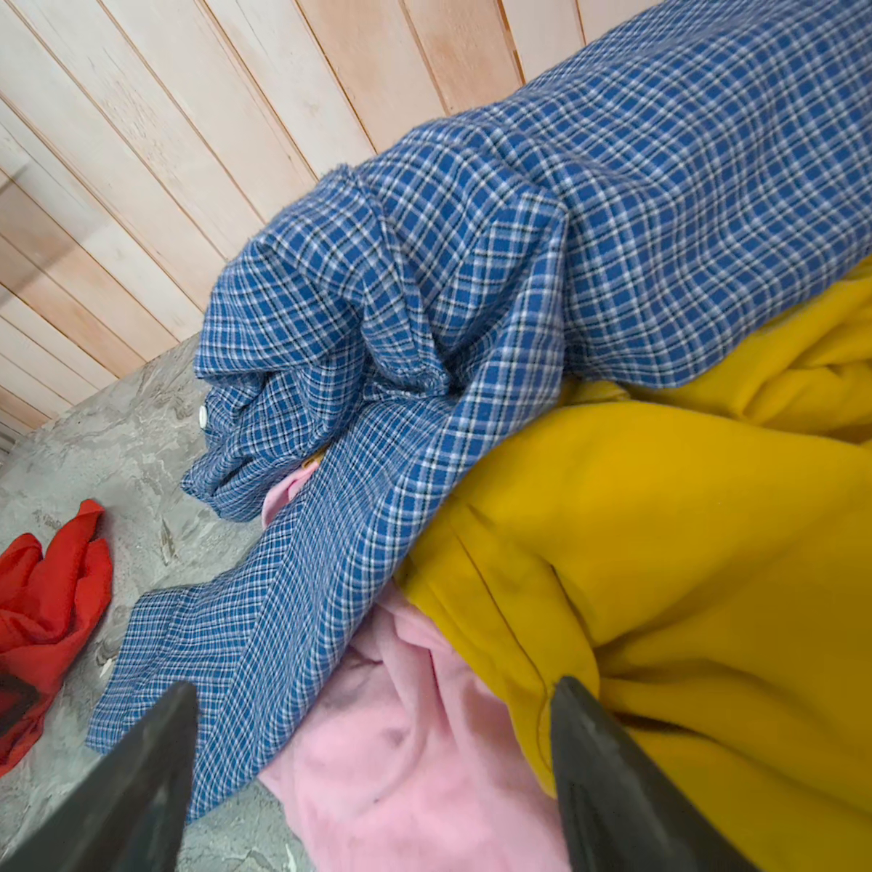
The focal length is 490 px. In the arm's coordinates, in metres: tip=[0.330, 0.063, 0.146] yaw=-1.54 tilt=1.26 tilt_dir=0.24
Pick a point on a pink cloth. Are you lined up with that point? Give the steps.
Pink cloth: pixel (402, 782)
Spot straight below the gripper: (535, 780)
Error right in the picture ≈ -0.054 m
Error up in the picture ≈ 0.005 m
Picture right, in the arm's axes = (cos(yaw), sin(yaw)) = (cos(-1.54), sin(-1.54)) = (0.031, -1.000)
Picture up, in the arm's axes = (-sin(yaw), cos(yaw)) = (1.000, 0.031)
Move = error right * picture right + error up * picture up = -0.054 * (0.031, -1.000) + 0.005 * (1.000, 0.031) = (0.003, 0.054) m
Goal = tip + move = (0.330, 0.063) + (0.003, 0.054) = (0.333, 0.117) m
Length of the move = sqrt(0.003^2 + 0.054^2) = 0.054 m
Lined up (within 0.02 m)? 0.054 >= 0.02, so no
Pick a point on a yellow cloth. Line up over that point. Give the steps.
Yellow cloth: pixel (838, 604)
Spot straight below the gripper: (535, 780)
Error right in the picture ≈ 0.090 m
Error up in the picture ≈ 0.020 m
Picture right, in the arm's axes = (cos(yaw), sin(yaw)) = (cos(-1.54), sin(-1.54)) = (0.031, -1.000)
Picture up, in the arm's axes = (-sin(yaw), cos(yaw)) = (1.000, 0.031)
Move = error right * picture right + error up * picture up = 0.090 * (0.031, -1.000) + 0.020 * (1.000, 0.031) = (0.023, -0.089) m
Goal = tip + move = (0.330, 0.063) + (0.023, -0.089) = (0.353, -0.026) m
Length of the move = sqrt(0.023^2 + (-0.089)^2) = 0.092 m
Lined up before the move (within 0.02 m)? 0.092 >= 0.02, so no
